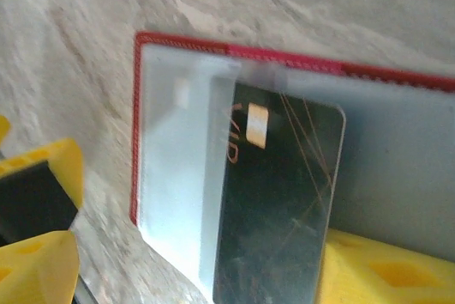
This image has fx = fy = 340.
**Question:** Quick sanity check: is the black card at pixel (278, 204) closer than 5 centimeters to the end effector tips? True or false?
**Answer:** true

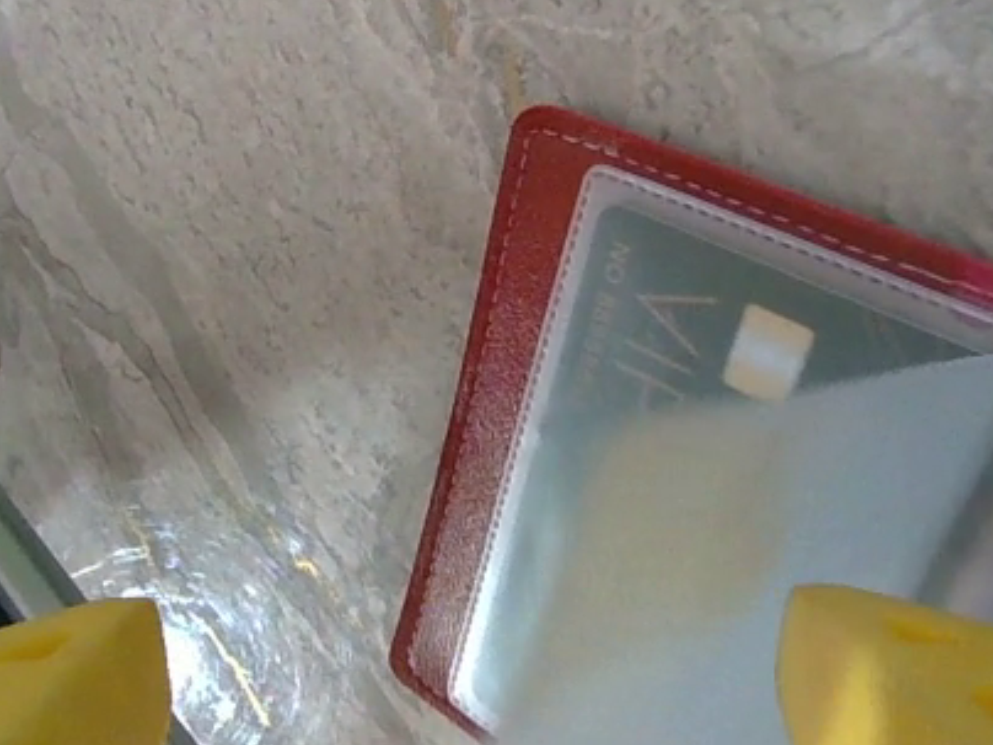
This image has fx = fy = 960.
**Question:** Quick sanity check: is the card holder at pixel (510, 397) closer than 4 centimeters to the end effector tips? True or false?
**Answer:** false

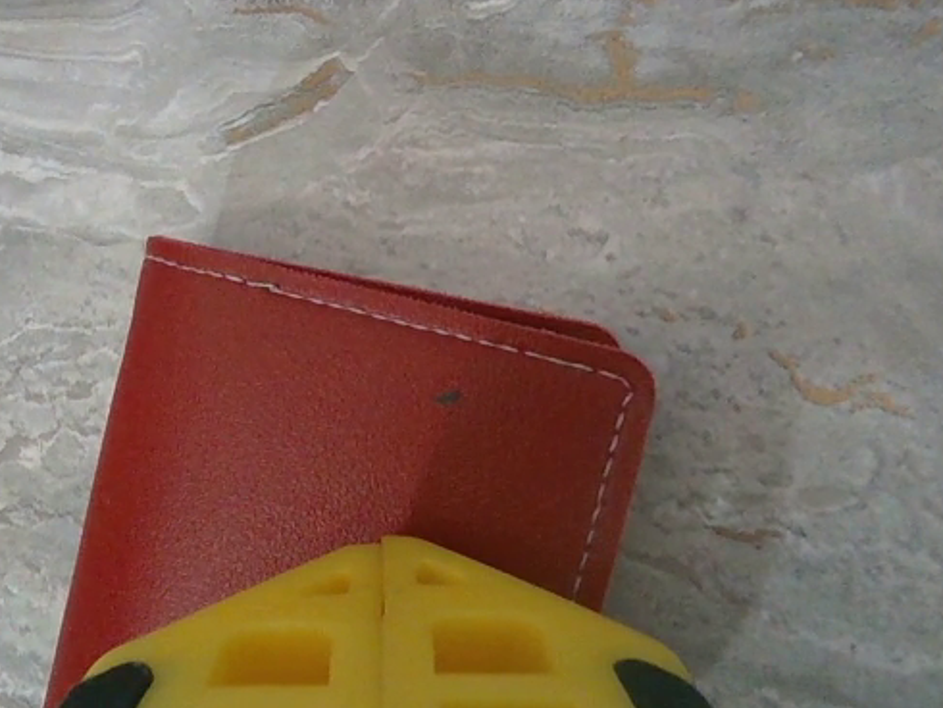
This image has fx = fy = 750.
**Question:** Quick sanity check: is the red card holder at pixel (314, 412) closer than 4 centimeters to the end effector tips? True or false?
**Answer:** true

